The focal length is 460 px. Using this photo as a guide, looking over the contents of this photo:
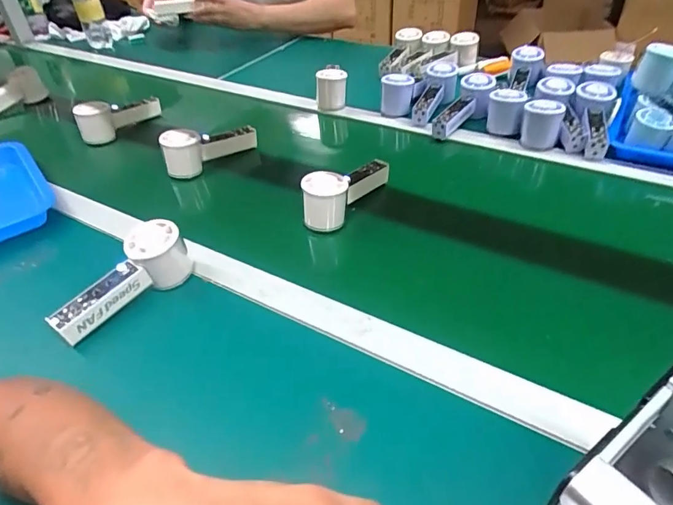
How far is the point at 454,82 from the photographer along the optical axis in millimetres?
850

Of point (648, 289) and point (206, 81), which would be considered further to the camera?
point (206, 81)

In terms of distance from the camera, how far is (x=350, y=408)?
15.24 inches

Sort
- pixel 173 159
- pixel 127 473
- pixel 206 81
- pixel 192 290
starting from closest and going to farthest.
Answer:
pixel 127 473 → pixel 192 290 → pixel 173 159 → pixel 206 81

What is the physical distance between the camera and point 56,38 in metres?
1.414

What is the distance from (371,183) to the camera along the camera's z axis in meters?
0.633

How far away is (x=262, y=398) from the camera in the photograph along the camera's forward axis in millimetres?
415

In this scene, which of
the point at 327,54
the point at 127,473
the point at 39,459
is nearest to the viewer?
the point at 127,473

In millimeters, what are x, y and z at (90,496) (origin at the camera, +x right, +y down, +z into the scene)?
(-110, 110, 206)

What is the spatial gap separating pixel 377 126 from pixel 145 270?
0.507 m

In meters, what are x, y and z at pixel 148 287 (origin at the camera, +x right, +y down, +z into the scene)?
(-0.204, 0.038, 0.498)

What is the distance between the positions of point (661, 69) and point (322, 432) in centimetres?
73.0

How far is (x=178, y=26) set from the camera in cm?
124.9

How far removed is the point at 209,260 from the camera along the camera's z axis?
0.554 meters

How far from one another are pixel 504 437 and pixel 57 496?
0.298 m

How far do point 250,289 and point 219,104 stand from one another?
689 mm

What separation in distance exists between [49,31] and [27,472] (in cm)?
161.1

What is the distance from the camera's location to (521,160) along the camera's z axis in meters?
0.756

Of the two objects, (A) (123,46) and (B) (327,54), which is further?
(A) (123,46)

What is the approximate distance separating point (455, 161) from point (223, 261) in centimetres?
45.5

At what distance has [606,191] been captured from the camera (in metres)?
0.841

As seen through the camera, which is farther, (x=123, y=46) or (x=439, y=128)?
(x=123, y=46)

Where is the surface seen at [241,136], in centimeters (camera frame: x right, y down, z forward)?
(-15.6, -18.9, 75.2)
